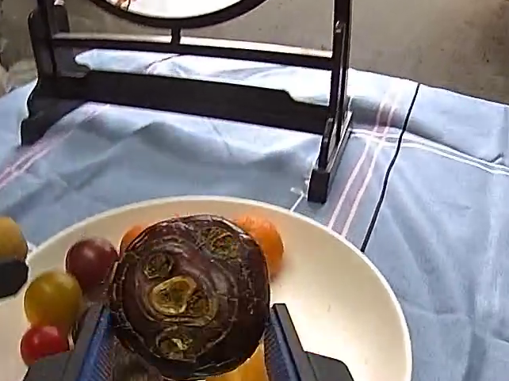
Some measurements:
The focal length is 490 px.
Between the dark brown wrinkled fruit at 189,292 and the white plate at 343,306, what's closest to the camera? I'd say the dark brown wrinkled fruit.
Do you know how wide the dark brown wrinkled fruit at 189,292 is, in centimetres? Best guess: 4.0 cm.
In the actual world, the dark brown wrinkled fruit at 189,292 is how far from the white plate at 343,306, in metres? I get 0.213 m.
